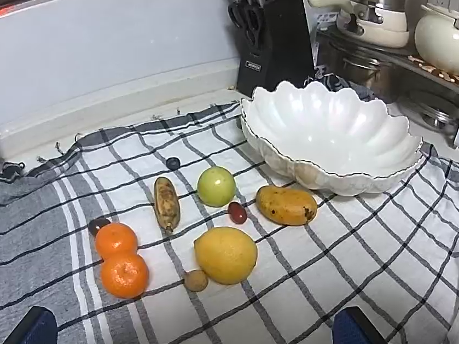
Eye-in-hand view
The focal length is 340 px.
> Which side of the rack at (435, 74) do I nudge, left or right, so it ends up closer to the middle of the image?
Right
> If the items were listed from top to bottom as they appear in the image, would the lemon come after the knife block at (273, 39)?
Yes
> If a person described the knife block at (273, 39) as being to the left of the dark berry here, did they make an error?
Yes
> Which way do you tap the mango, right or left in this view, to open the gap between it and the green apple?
Right
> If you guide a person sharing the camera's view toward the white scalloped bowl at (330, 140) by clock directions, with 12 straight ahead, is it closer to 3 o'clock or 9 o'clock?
3 o'clock
